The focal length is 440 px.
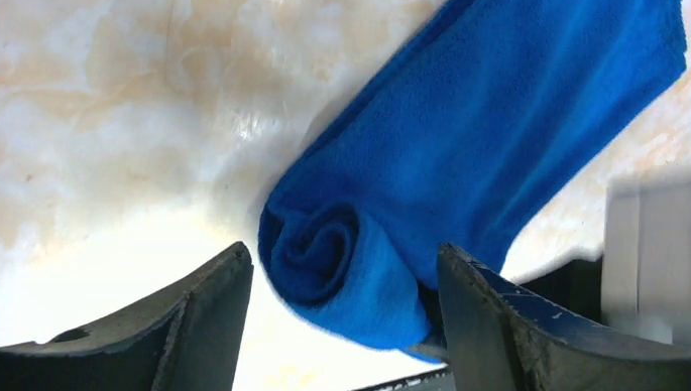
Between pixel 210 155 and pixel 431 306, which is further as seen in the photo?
pixel 431 306

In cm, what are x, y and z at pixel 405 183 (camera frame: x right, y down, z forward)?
(2.7, -0.5, 20.2)

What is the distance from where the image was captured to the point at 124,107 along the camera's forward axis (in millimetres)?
135

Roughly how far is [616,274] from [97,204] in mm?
159

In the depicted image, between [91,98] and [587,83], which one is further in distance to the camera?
[587,83]

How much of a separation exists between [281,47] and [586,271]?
13.2cm

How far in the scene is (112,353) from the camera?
6.1 cm

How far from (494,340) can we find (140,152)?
0.122 m

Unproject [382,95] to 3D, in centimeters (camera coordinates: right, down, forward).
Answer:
(1.5, -4.0, 17.4)

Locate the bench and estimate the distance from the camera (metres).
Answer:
[59, 107], 0.126 metres

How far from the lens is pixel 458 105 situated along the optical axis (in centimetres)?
19.2

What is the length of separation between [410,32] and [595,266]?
0.362 ft

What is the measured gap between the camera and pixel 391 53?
172 mm

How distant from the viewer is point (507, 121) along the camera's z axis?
0.212m

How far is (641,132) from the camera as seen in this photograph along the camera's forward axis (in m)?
0.311

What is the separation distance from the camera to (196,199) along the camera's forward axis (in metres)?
0.166

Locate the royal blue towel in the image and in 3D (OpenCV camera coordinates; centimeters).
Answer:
[494, 137], at (7.3, -2.8, 21.3)

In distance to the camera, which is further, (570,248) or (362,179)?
(570,248)

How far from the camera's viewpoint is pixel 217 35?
13.7 cm
